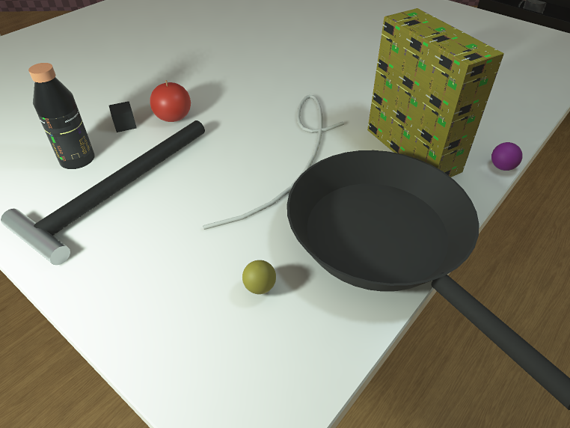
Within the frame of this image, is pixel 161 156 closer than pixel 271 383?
No

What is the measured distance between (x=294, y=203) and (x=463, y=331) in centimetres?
103.4

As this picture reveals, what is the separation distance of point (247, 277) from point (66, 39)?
2.641 feet

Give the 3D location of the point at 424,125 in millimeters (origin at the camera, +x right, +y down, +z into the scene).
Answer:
(197, -125, 656)

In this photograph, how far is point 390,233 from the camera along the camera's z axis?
616mm

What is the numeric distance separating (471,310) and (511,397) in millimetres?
989

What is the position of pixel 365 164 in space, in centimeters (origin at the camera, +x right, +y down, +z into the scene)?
(11.7, -7.3, 67.7)

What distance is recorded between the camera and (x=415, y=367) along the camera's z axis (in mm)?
1337

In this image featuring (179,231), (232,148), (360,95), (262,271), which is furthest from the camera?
(360,95)

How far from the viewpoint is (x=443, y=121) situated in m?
0.621

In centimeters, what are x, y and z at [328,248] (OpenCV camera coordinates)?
(5.6, 4.5, 59.8)

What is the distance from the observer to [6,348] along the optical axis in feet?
4.538

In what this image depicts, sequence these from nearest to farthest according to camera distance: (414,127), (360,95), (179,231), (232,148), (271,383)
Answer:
(271,383) → (179,231) → (414,127) → (232,148) → (360,95)

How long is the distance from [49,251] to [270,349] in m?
0.296

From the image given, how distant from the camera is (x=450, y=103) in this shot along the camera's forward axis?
59.7 cm

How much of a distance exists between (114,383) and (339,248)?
302 mm

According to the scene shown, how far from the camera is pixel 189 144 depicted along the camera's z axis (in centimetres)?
76.0

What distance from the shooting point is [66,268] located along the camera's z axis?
1.906 ft

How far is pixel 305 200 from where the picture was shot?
637 millimetres

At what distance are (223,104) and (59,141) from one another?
0.287 meters

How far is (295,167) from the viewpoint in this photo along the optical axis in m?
0.718

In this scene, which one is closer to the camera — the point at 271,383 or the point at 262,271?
the point at 271,383

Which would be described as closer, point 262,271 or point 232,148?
point 262,271
